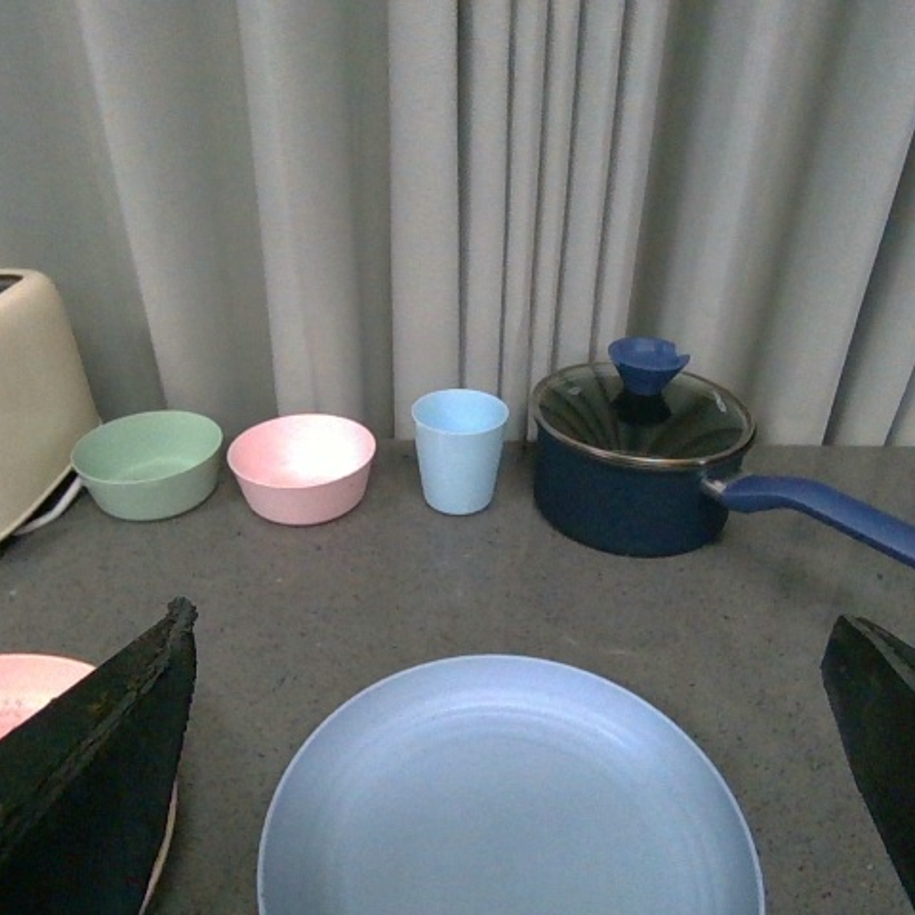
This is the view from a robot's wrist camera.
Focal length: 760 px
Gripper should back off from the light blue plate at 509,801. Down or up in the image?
up
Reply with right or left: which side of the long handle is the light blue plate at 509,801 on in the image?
left
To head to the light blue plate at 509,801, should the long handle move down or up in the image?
down
